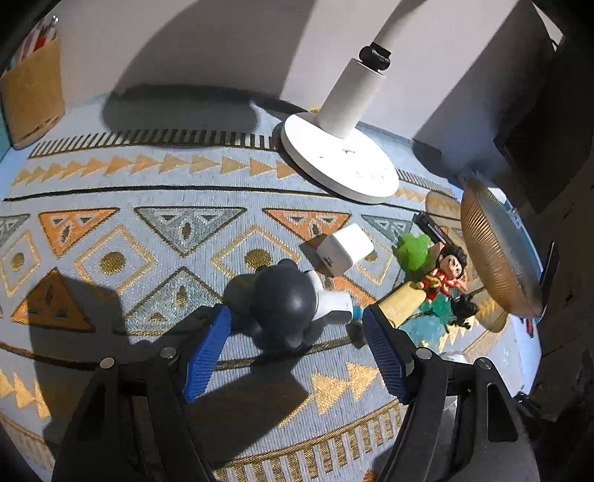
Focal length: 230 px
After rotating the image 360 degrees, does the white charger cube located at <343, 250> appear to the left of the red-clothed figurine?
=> Yes
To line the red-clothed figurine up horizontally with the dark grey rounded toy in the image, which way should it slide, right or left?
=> Left
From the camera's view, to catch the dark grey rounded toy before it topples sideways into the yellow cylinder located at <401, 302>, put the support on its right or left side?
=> Right
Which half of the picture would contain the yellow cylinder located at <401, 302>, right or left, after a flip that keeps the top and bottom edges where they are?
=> Left
